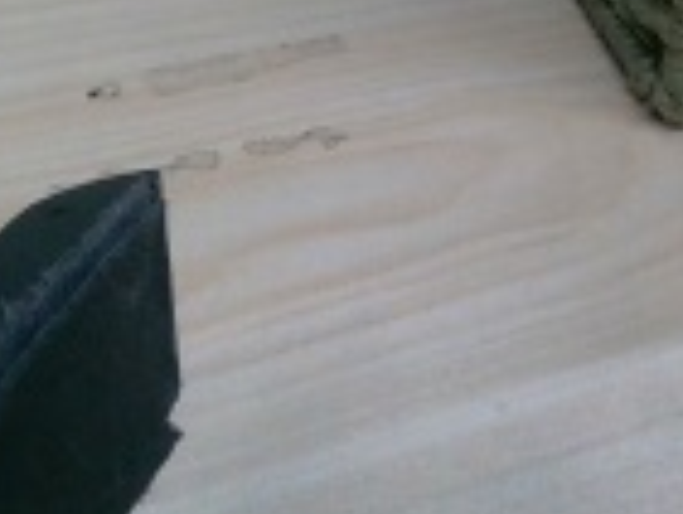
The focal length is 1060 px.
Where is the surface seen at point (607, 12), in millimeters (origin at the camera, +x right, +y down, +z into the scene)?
(57, -52, 215)

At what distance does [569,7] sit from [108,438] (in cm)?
17.2

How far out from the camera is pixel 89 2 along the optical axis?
0.785 feet

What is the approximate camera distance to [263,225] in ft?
0.65

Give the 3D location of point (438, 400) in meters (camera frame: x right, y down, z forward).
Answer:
(0.016, 0.023, 0.173)

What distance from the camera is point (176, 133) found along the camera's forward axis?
8.37 inches

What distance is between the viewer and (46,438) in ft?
0.26

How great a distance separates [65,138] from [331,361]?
0.07m

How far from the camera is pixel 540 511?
0.16 meters

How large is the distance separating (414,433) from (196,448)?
0.03 meters

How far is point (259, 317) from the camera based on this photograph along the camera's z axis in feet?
0.61

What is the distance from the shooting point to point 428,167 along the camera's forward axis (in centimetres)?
20.3

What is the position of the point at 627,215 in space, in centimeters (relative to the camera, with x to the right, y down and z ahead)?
(5.4, -0.8, 19.3)

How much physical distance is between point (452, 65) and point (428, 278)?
5.6cm

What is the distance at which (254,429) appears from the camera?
0.564 feet

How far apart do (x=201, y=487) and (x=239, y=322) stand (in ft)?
0.10

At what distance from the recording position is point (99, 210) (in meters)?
0.09
